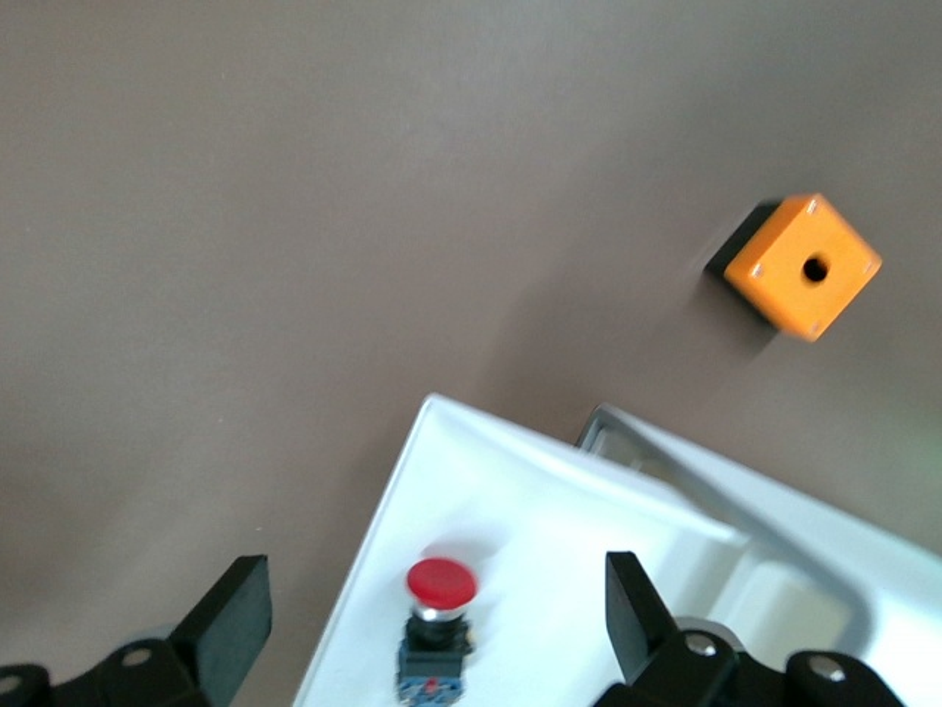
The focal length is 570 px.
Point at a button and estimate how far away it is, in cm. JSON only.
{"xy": [440, 585], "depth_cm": 29.6}
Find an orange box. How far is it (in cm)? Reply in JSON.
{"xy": [801, 267], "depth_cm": 40.3}
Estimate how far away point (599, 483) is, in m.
0.27
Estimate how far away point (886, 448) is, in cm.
51.5
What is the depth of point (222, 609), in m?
0.12
